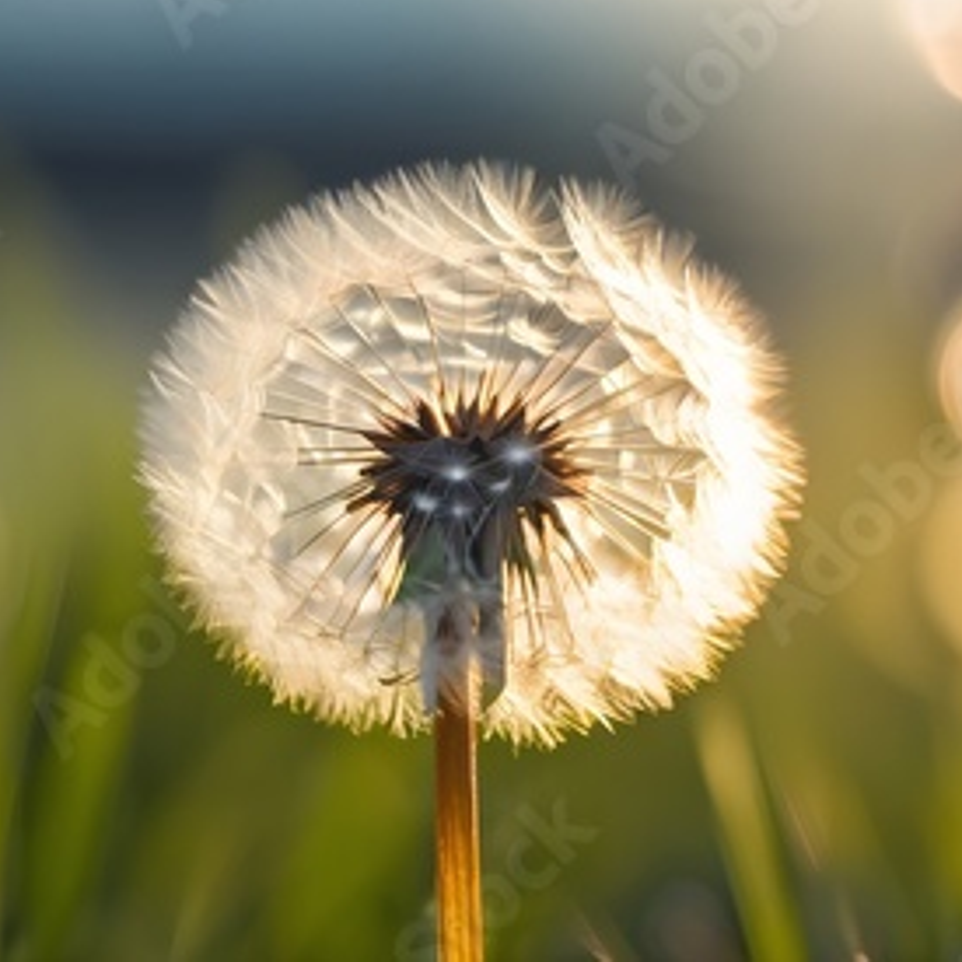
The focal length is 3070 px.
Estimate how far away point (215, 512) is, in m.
0.232
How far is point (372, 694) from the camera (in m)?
0.220
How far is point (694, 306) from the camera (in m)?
0.233
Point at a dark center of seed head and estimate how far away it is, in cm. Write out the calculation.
Location: (470, 481)
Edges: (362, 474), (578, 484)
Apparent span = sqrt((578 - 362)^2 + (484 - 474)^2) = 216 px
Actual span: about 1.5 cm
Distance from the camera = focal length * actual span / apparent span = 3070 * 1.5 / 216 = 21.3 cm
